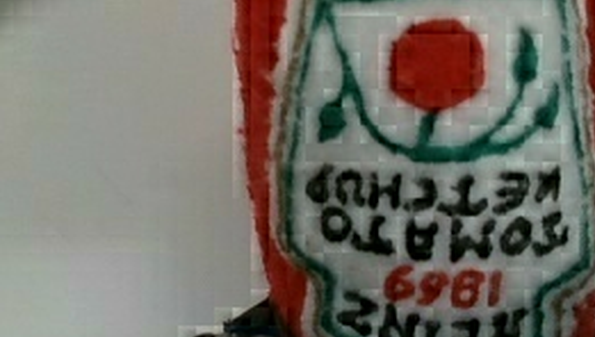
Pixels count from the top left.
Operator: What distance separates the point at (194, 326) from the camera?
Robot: 20.4 centimetres, roughly.
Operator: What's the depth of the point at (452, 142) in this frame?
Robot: The depth is 10.8 centimetres.
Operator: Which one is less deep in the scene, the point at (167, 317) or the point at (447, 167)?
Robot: The point at (447, 167) is in front.
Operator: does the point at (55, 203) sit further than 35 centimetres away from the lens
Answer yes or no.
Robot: No.
